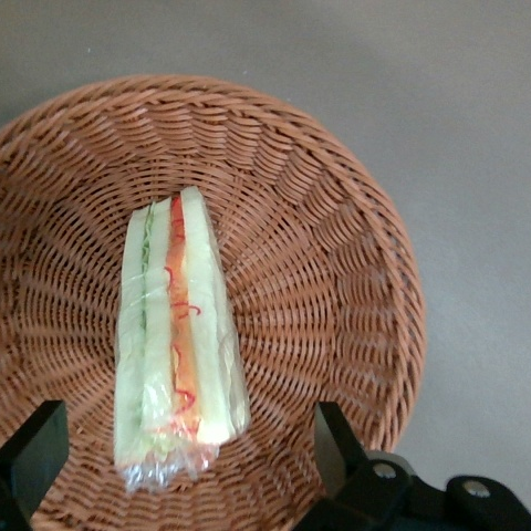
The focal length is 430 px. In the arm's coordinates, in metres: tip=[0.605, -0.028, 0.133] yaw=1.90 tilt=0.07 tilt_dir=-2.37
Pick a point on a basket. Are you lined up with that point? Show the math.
Basket: pixel (335, 220)
Spot straight below the gripper: (196, 399)
Offset right in the picture ≈ 0.074 m
Offset up in the picture ≈ 0.072 m
Picture right, in the arm's axes = (cos(yaw), sin(yaw)) = (cos(1.90), sin(1.90)) = (-0.323, 0.946)
Picture up, in the arm's axes = (-sin(yaw), cos(yaw)) = (-0.946, -0.323)
Move = offset right · picture right + offset up · picture up = 0.074 · (-0.323, 0.946) + 0.072 · (-0.946, -0.323) = (-0.092, 0.047) m
Target = tip + move = (0.605, -0.028) + (-0.092, 0.047) = (0.513, 0.019) m
Length of the move = √((-0.092)² + 0.047²) = 0.103 m
Lined up (within 0.02 m)? 0.103 ≥ 0.02, so no
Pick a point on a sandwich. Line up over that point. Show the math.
Sandwich: pixel (175, 339)
Spot straight below the gripper: (196, 399)
Offset right in the picture ≈ -0.011 m
Offset up in the picture ≈ 0.020 m
Picture right, in the arm's axes = (cos(yaw), sin(yaw)) = (cos(1.90), sin(1.90)) = (-0.323, 0.946)
Picture up, in the arm's axes = (-sin(yaw), cos(yaw)) = (-0.946, -0.323)
Move = offset right · picture right + offset up · picture up = -0.011 · (-0.323, 0.946) + 0.020 · (-0.946, -0.323) = (-0.015, -0.017) m
Target = tip + move = (0.605, -0.028) + (-0.015, -0.017) = (0.590, -0.045) m
Length of the move = √((-0.015)² + (-0.017)²) = 0.023 m
Lined up to begin with (within 0.02 m)? 0.023 ≥ 0.02, so no
